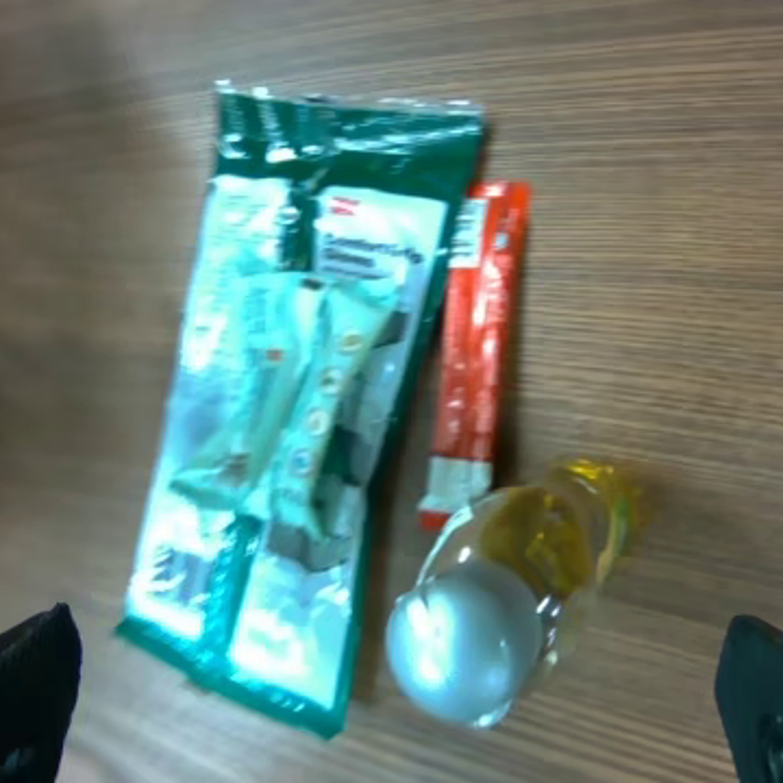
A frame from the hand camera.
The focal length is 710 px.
From the camera's view, which side of the bottle at (488,616) should you push, left or right, to slide it away from the green package?
Answer: left
In a re-render with exponential distance fog, which would show stronger contrast, the bottle at (488,616) or the green package?
Answer: the bottle
By the rule that equal-sized things look smaller with distance, which of two equal-sized objects at these positions would seem largest, the bottle at (488,616) or the green package?
Answer: the bottle
Starting your eye at the bottle at (488,616) in the image and moving it to the green package, does your gaze move right or left?
Answer: left
